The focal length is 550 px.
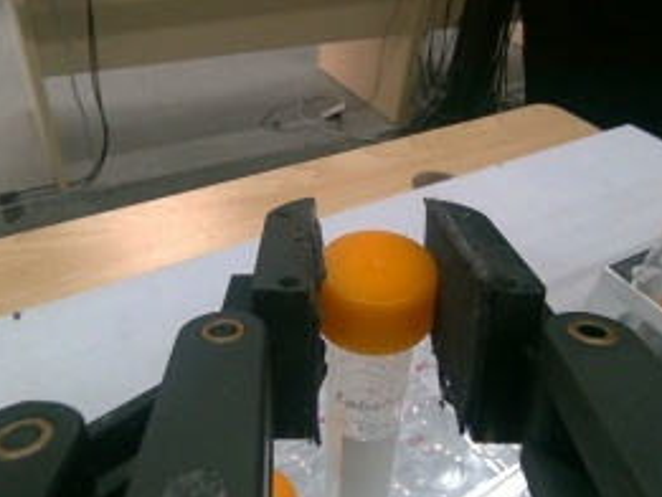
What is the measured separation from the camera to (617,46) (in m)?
1.214

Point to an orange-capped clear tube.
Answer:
(374, 353)

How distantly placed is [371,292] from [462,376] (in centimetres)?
2.0

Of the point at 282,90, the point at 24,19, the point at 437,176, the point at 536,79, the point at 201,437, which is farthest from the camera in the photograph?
the point at 282,90

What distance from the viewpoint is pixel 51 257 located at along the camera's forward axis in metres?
0.380

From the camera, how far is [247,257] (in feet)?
1.215

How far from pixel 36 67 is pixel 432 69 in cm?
120.5

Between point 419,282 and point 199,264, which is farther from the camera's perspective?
point 199,264

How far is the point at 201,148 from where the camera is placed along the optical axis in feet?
5.843

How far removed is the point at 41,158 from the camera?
164.9 centimetres

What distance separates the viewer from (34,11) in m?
1.221

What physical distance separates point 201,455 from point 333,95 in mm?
2237

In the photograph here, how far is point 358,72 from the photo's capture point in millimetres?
2096

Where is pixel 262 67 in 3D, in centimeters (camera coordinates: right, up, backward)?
(-29.6, 77.9, -234.2)

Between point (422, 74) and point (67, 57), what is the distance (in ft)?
3.624

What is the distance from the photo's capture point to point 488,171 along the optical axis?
48.7cm

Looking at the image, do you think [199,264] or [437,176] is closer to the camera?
[199,264]

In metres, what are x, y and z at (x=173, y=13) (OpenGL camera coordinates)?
(-0.403, 0.600, -1.381)
